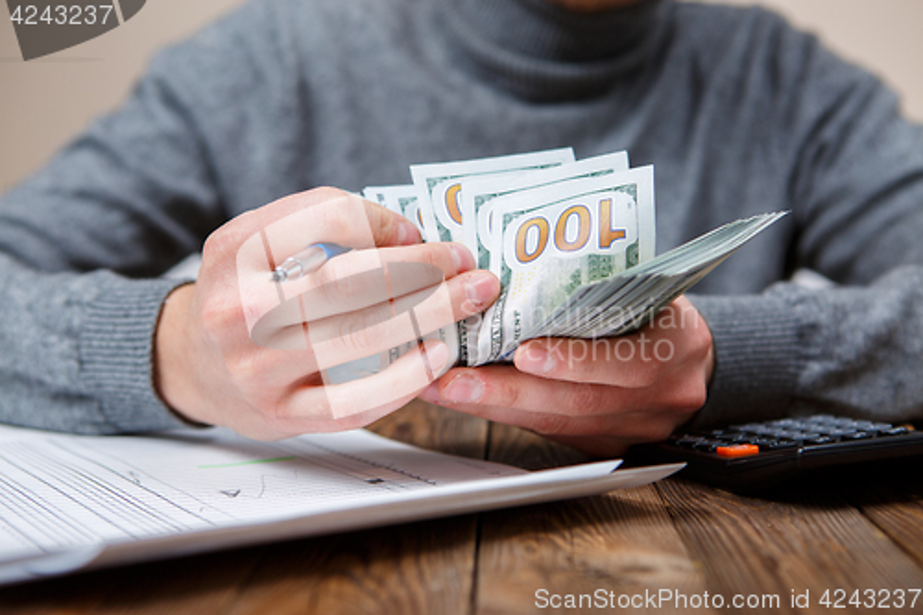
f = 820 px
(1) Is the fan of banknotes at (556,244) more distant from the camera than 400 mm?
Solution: no
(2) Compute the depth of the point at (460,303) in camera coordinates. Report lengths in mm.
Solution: 315 mm
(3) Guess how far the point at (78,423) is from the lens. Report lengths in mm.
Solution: 430 mm
